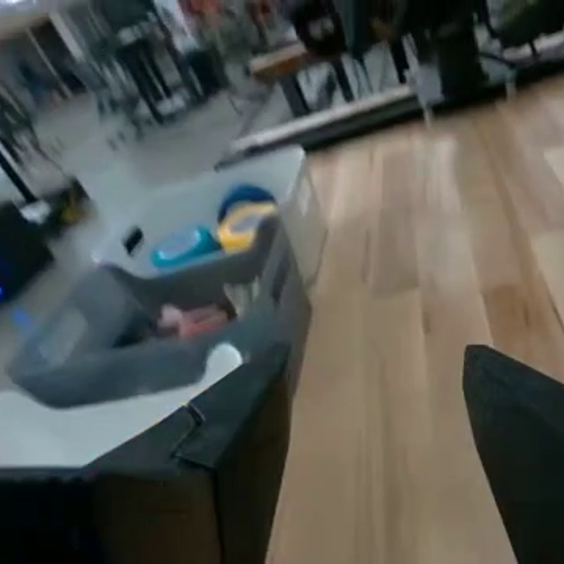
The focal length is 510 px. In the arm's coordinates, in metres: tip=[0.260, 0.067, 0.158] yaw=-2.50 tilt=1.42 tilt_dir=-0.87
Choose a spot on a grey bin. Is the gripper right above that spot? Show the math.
Grey bin: at (72, 367)
Going straight down, the gripper lands: below the image
Gap right in the image ≈ -0.213 m
Gap up in the image ≈ 0.166 m
Image right, in the arm's axes = (cos(yaw), sin(yaw)) = (cos(-2.50), sin(-2.50)) = (-0.801, -0.598)
Image up, in the arm's axes = (-sin(yaw), cos(yaw)) = (0.598, -0.801)
Move = gap right × image right + gap up × image up = -0.213 × (-0.801, -0.598) + 0.166 × (0.598, -0.801) = (0.270, -0.006) m
New position = tip + move = (0.260, 0.067) + (0.270, -0.006) = (0.530, 0.061) m
Distance to move = √(0.270² + (-0.006)²) = 0.270 m
Lined up (within 0.02 m)? 0.270 ≥ 0.02, so no
